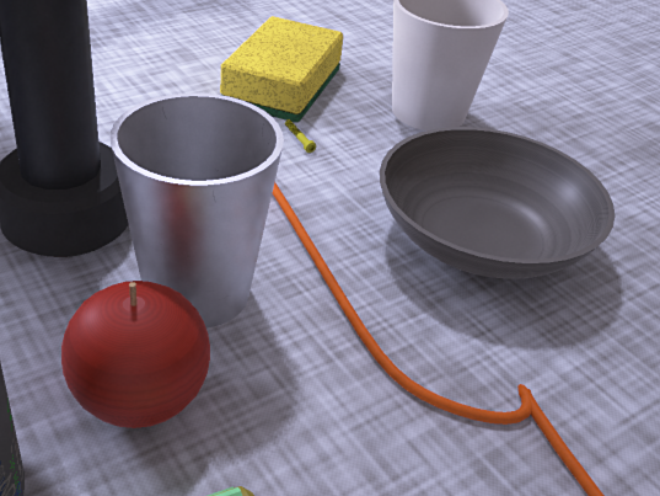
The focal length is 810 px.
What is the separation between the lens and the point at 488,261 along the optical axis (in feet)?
1.289

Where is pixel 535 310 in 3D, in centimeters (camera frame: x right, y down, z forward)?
(10.3, 3.2, 41.8)

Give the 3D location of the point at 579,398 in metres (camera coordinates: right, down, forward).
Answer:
(0.112, 0.068, 0.375)

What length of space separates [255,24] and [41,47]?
32.4 cm

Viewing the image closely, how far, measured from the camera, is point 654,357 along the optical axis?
1.316 feet

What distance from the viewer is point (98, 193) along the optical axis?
1.306ft

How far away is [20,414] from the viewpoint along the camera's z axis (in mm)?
332

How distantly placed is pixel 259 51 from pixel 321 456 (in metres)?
0.309

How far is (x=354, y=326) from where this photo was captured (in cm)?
39.0

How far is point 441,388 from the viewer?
0.370 metres

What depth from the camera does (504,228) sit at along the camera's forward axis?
0.463m

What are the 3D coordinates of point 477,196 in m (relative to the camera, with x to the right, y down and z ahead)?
(0.087, -0.030, 0.484)

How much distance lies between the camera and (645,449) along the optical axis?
0.356 m

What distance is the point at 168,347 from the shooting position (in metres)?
0.306
